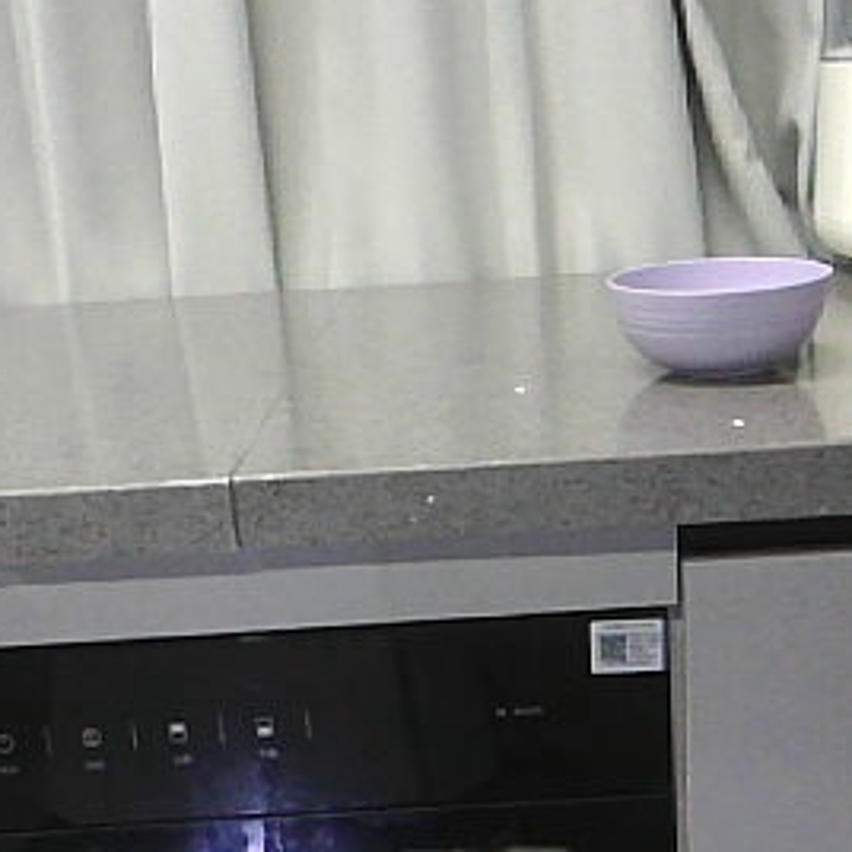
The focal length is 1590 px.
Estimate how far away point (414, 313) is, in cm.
126.3
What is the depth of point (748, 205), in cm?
140.3
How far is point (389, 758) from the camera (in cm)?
87.7
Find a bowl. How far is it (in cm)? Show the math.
Position in the image: (713, 319)
Edge pixels: (618, 317), (818, 317)
Apparent size = 818 - 618 = 200 px
Actual size ≈ 11.6 cm
Distance = focal length × actual size / apparent size = 1590 × 11.6 / 200 = 92.2 cm
